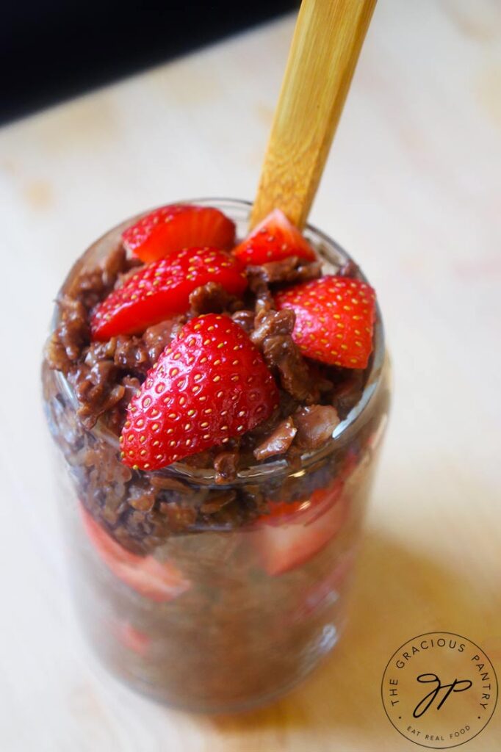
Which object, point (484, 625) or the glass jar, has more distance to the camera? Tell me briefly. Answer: The more distant is point (484, 625).
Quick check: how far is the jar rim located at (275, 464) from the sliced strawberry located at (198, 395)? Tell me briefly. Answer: roughly 2.3 cm
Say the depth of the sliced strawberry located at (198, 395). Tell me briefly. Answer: Roughly 29.4 cm from the viewpoint.
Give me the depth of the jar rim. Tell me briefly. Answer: Estimated at 29.9 cm.
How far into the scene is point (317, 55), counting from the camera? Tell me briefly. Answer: That's 30.8 cm.
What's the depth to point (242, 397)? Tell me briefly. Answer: It's about 29.5 cm away.
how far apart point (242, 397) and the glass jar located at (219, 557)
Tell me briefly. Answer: Looks like 4.1 cm.
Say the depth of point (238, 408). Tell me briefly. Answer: The camera is 29.4 cm from point (238, 408).
